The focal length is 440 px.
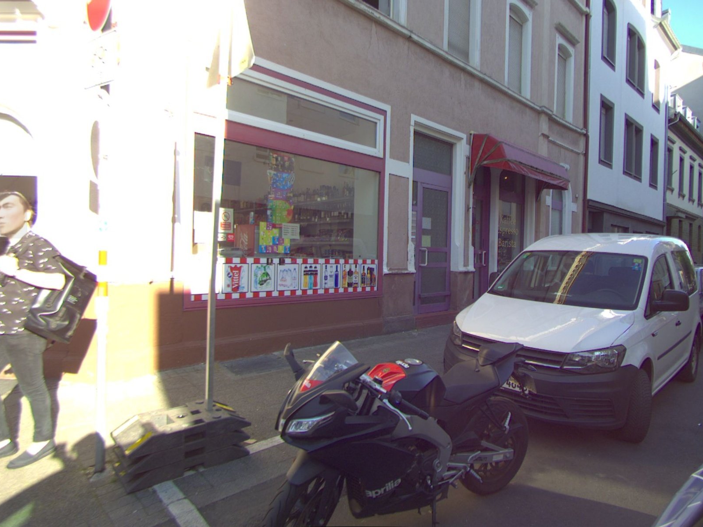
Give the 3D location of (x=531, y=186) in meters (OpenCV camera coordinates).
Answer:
(4.67, -1.92, 11.25)

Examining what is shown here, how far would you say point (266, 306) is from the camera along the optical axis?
583 centimetres

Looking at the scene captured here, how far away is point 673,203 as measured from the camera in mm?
21138

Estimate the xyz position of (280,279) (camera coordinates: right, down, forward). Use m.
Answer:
(-0.99, 0.22, 6.06)

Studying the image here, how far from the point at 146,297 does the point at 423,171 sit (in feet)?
18.0

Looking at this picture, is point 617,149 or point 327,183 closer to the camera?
point 327,183

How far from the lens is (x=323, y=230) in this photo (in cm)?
885

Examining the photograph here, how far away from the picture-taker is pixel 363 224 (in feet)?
25.0

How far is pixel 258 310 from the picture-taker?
5.75 m

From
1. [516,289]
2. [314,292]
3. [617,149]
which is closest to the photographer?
[516,289]

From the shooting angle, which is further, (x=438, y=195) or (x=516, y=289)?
(x=438, y=195)

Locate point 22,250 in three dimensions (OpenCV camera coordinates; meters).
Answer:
(-2.18, -0.08, 2.90)

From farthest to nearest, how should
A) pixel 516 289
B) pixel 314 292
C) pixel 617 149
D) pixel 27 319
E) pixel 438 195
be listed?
pixel 617 149, pixel 438 195, pixel 314 292, pixel 516 289, pixel 27 319

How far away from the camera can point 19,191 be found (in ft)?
9.67

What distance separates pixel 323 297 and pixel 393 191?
225 centimetres

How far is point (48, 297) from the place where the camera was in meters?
2.90

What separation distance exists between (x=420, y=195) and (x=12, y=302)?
6.66 meters

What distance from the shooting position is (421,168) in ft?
27.2

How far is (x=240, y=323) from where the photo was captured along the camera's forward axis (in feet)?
18.3

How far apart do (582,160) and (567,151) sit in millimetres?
1052

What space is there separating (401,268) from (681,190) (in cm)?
2256

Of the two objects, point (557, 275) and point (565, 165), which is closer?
point (557, 275)

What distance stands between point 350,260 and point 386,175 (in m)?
1.56
